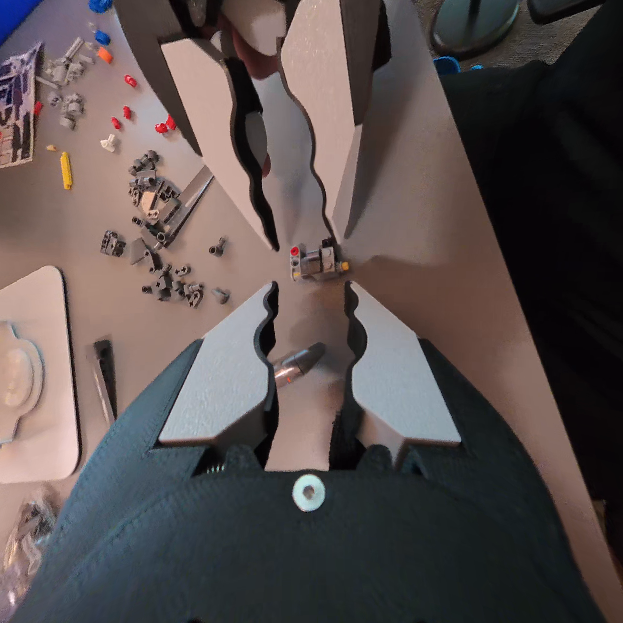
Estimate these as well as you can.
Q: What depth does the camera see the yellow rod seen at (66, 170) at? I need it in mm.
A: around 286 mm
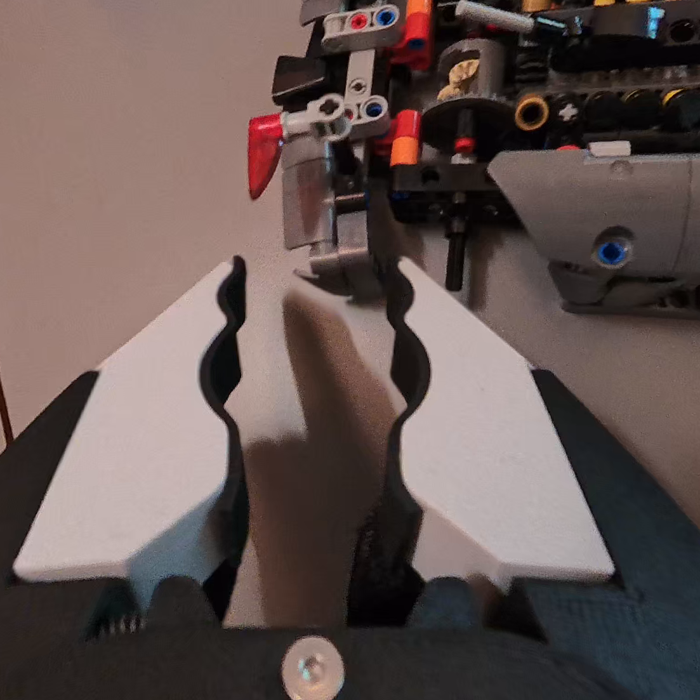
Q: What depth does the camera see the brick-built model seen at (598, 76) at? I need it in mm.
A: around 131 mm
